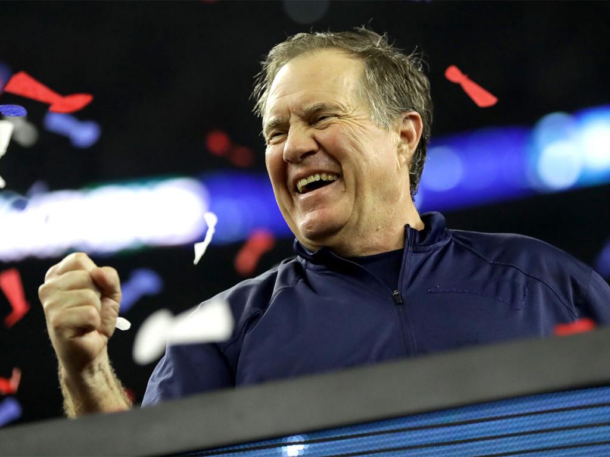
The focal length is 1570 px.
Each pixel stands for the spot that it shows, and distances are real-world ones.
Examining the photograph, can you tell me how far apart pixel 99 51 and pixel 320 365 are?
2.12 metres

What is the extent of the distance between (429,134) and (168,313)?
0.88 metres

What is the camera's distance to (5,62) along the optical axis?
431 centimetres

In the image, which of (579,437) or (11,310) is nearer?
(579,437)

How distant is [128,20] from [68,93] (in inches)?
10.8

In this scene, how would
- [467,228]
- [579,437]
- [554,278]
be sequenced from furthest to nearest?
[467,228], [554,278], [579,437]

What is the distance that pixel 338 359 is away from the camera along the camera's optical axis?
247cm

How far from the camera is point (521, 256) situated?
2789 mm

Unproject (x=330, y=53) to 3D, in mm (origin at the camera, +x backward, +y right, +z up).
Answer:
(-3250, 52, 362)

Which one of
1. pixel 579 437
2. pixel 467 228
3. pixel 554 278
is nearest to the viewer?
pixel 579 437

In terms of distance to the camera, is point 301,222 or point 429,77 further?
point 429,77

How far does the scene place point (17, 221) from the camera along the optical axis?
4.39 meters

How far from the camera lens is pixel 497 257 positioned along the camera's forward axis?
2.80 meters

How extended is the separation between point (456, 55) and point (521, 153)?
1.04ft

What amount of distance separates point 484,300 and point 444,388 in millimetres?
1677

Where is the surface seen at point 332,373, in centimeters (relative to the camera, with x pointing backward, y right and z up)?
(-95, 2, -9)

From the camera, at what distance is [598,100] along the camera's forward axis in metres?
4.02

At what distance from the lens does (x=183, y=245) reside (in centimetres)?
414

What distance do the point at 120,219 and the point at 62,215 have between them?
18 centimetres

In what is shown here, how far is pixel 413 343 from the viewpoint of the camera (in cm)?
247

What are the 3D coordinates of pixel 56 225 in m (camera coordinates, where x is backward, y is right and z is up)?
(-4.34, -0.69, 0.01)

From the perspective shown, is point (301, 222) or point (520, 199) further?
point (520, 199)

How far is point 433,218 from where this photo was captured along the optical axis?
9.88 ft
